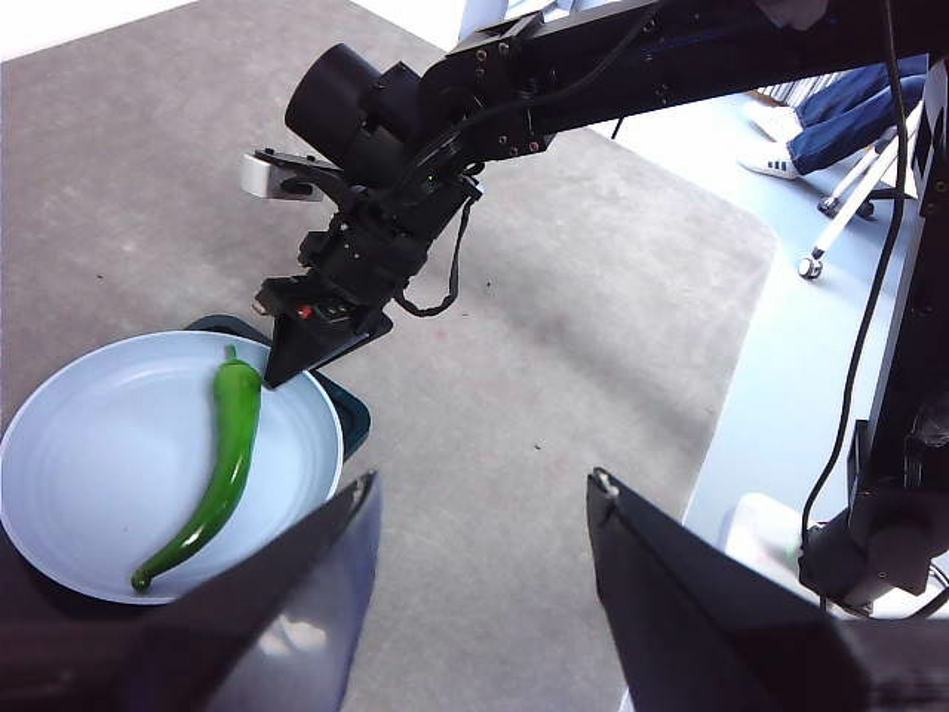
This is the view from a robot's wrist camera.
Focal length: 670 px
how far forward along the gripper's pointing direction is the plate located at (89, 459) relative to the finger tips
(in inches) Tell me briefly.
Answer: 11.1 inches in the pointing direction.
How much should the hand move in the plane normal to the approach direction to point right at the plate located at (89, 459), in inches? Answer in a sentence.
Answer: It's 10.1 inches left and 5.7 inches down.
